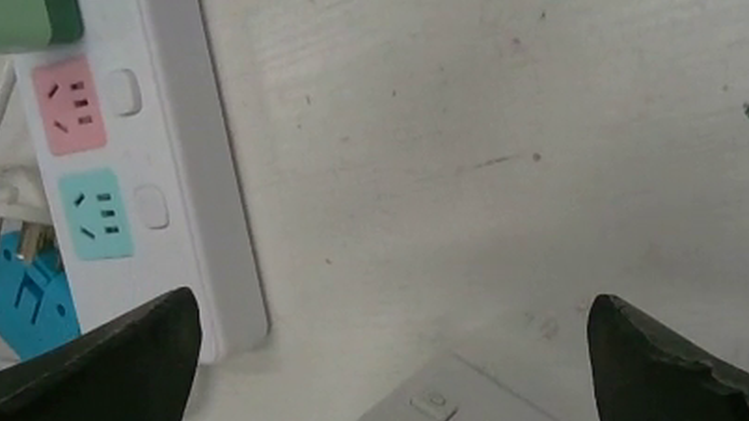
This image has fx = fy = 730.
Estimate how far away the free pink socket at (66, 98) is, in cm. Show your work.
Physical size ≈ 3.3 cm
Opposite edges: (58, 63), (80, 152)
Size in the image = √((80 - 58)² + (152 - 63)²) = 92 px
Distance = focal length × physical size / size in the image = 730 × 3.3 / 92 = 26.2 cm
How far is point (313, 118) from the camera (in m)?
0.257
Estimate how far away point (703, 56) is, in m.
0.194
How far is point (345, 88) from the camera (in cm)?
24.8
